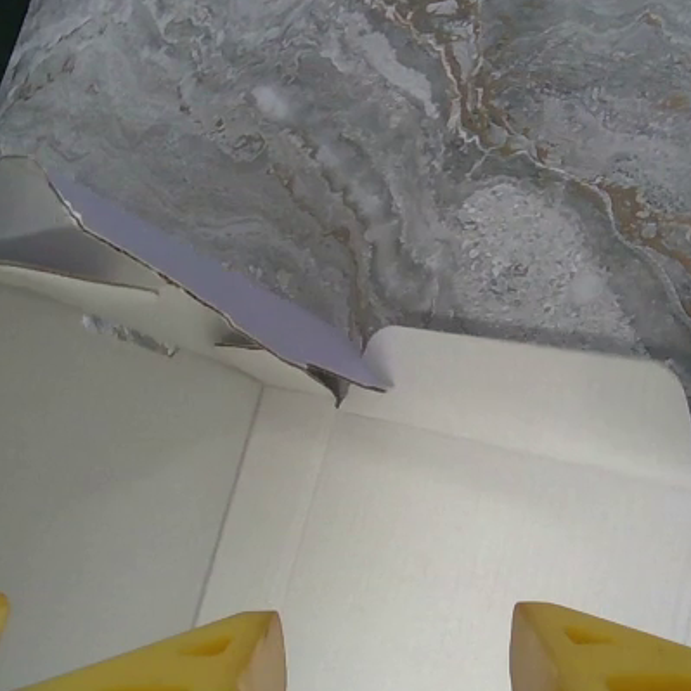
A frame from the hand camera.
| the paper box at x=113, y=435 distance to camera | 22.8 cm |
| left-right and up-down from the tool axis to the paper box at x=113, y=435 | left: 9.4 cm, down: 4.1 cm |
